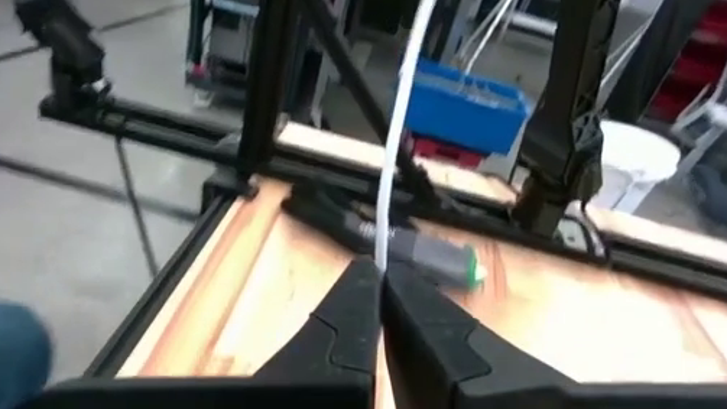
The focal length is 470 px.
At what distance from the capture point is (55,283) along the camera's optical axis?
4.198ft

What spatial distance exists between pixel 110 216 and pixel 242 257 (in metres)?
1.368

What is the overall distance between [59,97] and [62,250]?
1045 millimetres

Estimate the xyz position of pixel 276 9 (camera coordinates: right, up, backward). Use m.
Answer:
(-0.089, 0.199, -0.471)

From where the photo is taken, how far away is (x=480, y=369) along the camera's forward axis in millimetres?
61

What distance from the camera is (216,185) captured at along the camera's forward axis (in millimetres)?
525

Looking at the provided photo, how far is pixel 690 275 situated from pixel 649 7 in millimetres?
4604

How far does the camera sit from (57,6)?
1.614 feet

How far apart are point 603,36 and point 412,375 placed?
472 mm

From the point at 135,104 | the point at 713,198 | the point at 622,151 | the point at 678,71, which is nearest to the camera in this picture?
the point at 135,104

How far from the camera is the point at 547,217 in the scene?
0.580 meters

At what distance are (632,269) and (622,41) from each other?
4717 millimetres

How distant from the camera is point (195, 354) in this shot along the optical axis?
339 millimetres

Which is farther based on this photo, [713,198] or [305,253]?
[713,198]

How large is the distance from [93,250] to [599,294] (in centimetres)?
142.0

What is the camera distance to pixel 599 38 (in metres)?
0.451

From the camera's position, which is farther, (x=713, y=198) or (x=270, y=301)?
(x=713, y=198)

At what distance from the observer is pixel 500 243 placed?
23.10 inches

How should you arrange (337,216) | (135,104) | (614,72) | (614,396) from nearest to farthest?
(614,396)
(337,216)
(135,104)
(614,72)

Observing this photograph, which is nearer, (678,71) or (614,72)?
(678,71)

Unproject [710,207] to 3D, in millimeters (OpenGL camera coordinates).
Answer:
(1265, -11, -1778)

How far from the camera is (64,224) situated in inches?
58.32

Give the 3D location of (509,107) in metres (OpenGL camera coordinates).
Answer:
(0.584, 0.390, -1.920)
